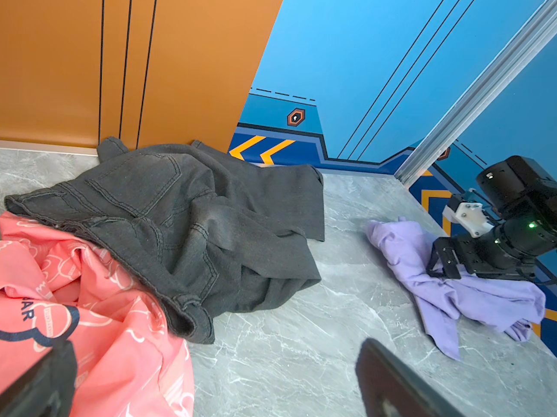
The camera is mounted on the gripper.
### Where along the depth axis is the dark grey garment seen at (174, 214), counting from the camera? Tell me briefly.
40.4cm from the camera.

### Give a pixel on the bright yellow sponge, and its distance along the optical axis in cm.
I can't see the bright yellow sponge here.

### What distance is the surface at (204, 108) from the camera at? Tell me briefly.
Around 55.2cm.

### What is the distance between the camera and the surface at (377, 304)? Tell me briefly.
Close to 55.6cm.

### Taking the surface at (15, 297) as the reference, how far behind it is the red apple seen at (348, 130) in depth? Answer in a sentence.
I don't see any red apple in this image.

